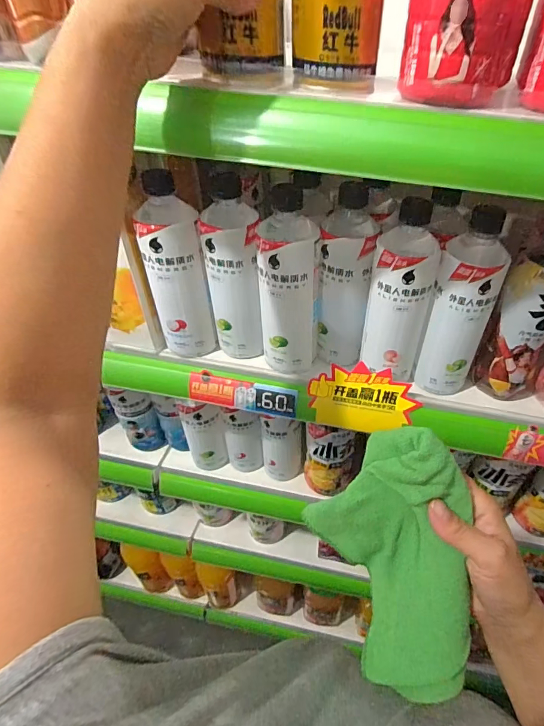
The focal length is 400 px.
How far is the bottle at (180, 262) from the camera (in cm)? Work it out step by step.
Edge pixels: (158, 167), (186, 357)
Physical size ≈ 22.0 cm
Apparent size = √((186 - 158)² + (357 - 167)²) = 192 px
Distance from the camera = focal length × physical size / apparent size = 400 × 22.0 / 192 = 45.8 cm
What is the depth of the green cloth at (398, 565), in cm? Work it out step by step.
Edge pixels: (366, 444), (462, 689)
Physical size ≈ 18.6 cm
Apparent size = √((462 - 366)² + (689 - 444)²) = 263 px
Distance from the camera = focal length × physical size / apparent size = 400 × 18.6 / 263 = 28.3 cm
